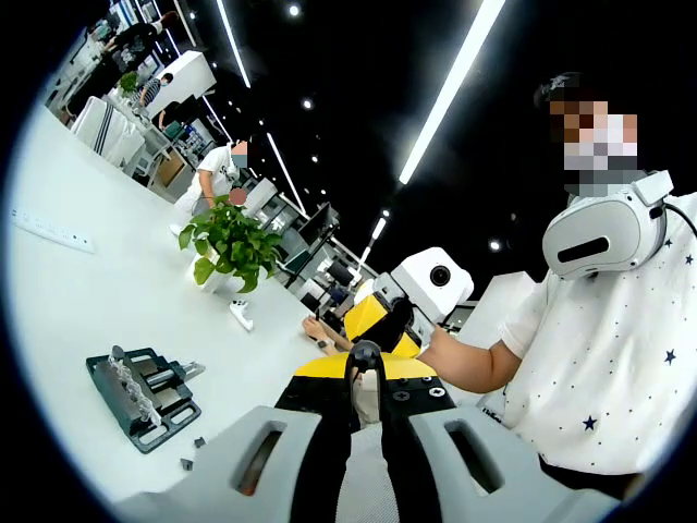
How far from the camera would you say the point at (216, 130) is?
4.784 metres from the camera.
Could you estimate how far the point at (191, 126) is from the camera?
Somewhere near 3.974 metres.
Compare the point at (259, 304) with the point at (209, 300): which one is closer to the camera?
The point at (209, 300).
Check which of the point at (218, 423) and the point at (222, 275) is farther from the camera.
The point at (222, 275), by depth.
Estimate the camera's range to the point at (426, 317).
It's about 0.239 metres away.
